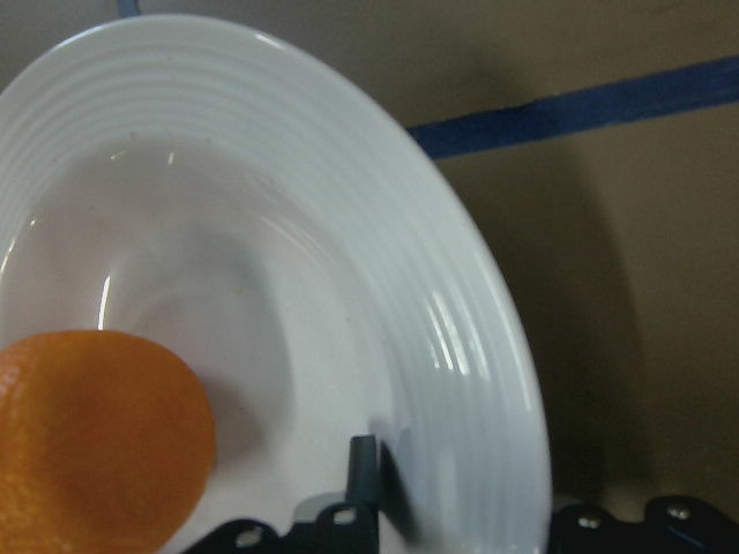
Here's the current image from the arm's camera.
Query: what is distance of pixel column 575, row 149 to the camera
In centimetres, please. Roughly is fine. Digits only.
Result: 13
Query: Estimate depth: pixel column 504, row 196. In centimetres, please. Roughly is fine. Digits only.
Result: 14
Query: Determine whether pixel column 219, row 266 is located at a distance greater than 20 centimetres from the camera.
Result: no
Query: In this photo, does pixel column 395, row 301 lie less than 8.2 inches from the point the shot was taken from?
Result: yes
